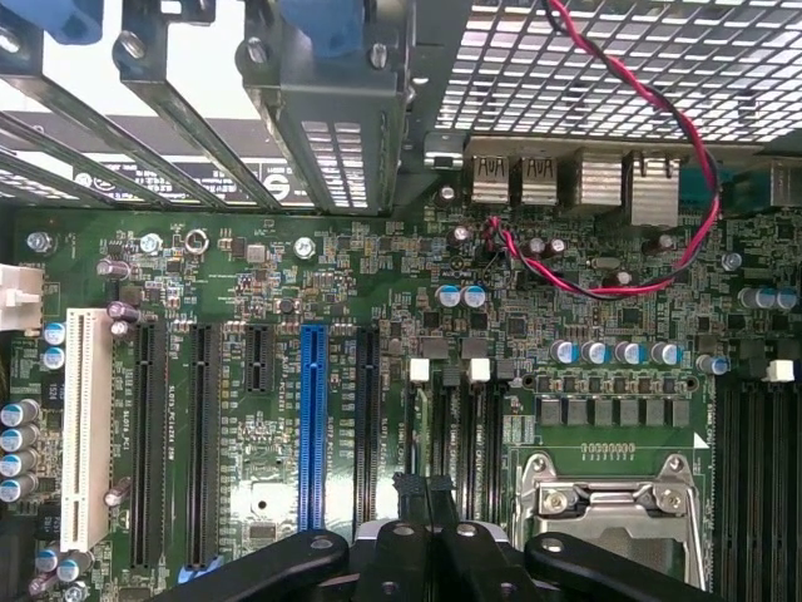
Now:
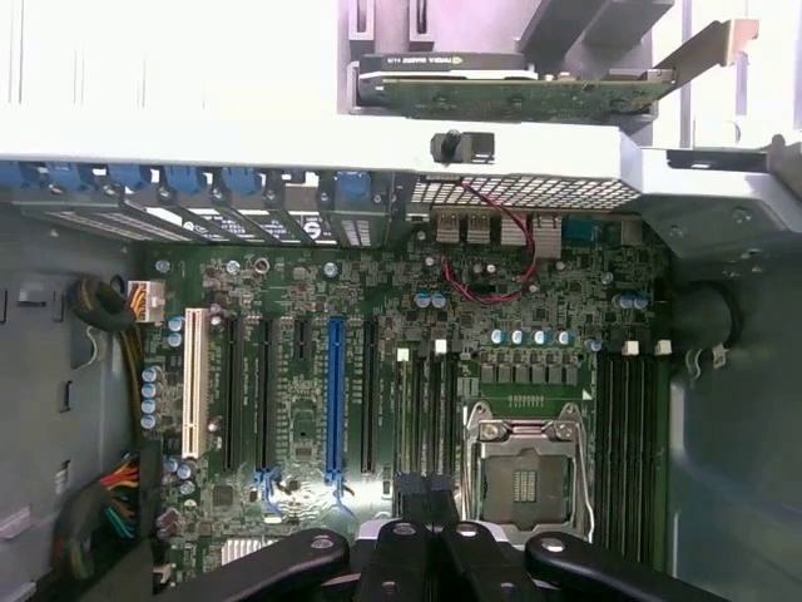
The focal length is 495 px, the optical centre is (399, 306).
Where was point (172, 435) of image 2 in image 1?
[51, 511]
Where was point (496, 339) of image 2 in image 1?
[566, 356]
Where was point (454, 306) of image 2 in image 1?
[497, 305]
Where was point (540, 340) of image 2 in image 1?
[634, 358]
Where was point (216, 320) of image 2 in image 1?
[120, 327]
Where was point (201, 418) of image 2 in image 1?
[93, 484]
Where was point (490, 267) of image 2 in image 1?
[557, 243]
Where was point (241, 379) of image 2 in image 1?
[163, 419]
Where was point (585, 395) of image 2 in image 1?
[698, 442]
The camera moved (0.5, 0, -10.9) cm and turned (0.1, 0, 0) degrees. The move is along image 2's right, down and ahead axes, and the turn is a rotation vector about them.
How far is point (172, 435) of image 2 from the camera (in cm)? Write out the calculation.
Match in image 1: (51, 511)
Lens distortion: small
Without the rotation = (51, 511) rotated by (-0.1, 0, 0) degrees = (51, 512)
Disparity in x = 51 - 172 = -121 px
Pixels from centre = 51 - 399 = -348 px
Depth = (focal length * move right - pixels from centre * move ahead) / disparity = (495 * 0.5 - (-348) * (-10.9)) / (-121) = (247.5 - 3793.2) / (-121) = -3545.7 / (-121) = 29.3 cm
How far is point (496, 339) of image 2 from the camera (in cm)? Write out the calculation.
Match in image 1: (566, 356)
Lens distortion: small
Without the rotation = (566, 356) rotated by (-0.1, 0, 0) degrees = (566, 357)
Disparity in x = 566 - 496 = 70 px
Pixels from centre = 566 - 399 = 167 px
Depth = (focal length * move right - pixels from centre * move ahead) / disparity = (495 * 0.5 - 167 * (-10.9)) / 70 = (247.5 - (-1820.3)) / 70 = 2067.8 / 70 = 29.5 cm
